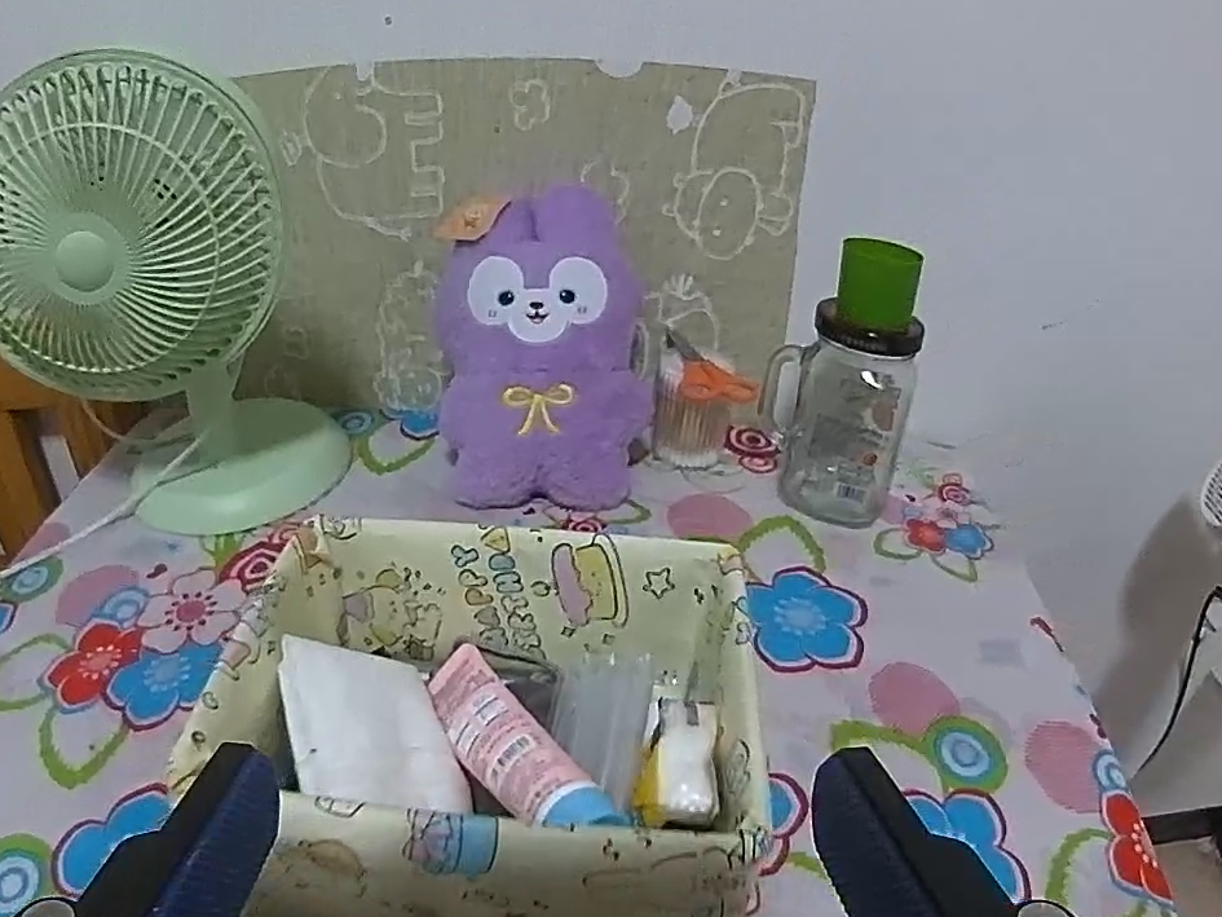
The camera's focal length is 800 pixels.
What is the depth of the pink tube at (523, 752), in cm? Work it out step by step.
True span ≈ 3.3 cm
Edge pixels: (484, 788), (547, 731)
Span in pixels = √((547 − 484)² + (788 − 731)²) = 85 px
Distance = focal length × true span ÷ span in pixels = 800 × 3.3 ÷ 85 = 31.1 cm
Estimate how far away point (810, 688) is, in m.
0.405
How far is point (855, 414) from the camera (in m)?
0.476
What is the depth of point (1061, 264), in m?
0.526
